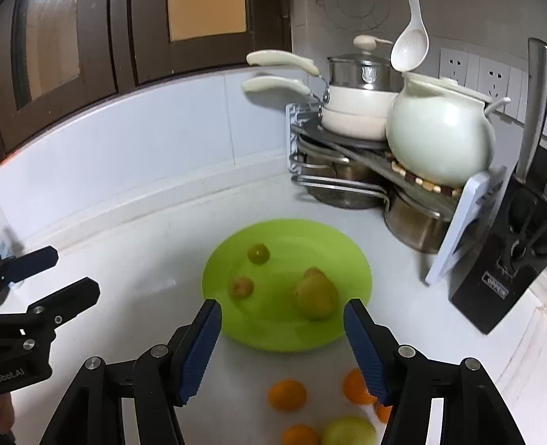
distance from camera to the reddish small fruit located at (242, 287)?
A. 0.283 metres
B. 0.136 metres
A
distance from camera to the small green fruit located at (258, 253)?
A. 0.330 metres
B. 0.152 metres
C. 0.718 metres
A
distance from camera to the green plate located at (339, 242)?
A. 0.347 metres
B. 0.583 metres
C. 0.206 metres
A
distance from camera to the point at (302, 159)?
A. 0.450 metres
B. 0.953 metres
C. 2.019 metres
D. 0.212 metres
A
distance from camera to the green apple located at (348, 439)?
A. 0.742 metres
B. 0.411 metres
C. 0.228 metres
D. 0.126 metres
D
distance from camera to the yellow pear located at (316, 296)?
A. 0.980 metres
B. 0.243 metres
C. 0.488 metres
B
